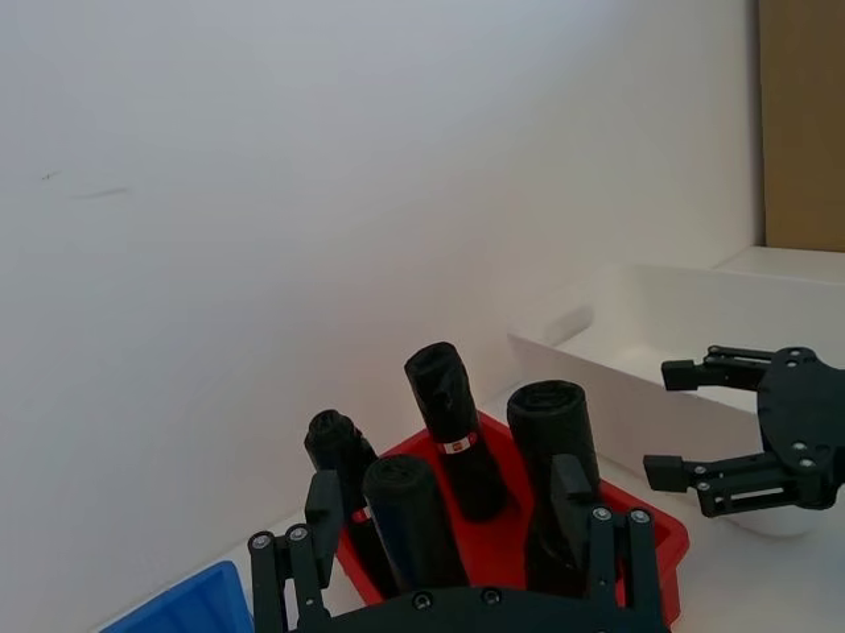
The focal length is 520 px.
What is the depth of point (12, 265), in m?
0.392
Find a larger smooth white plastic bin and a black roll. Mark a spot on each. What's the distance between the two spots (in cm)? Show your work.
Larger smooth white plastic bin: at (602, 335), depth ~ 61.6 cm
Black roll: at (403, 495), depth ~ 27.0 cm
Gap across the image ~ 23.2 cm
Depth gap = 61.6 - 27.0 = 34.6 cm
Distance = sqrt(gap across the image**2 + depth gap**2) = sqrt(23.2**2 + 34.6**2) = 41.7 cm
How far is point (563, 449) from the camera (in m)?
0.304
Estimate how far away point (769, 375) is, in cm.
26.7
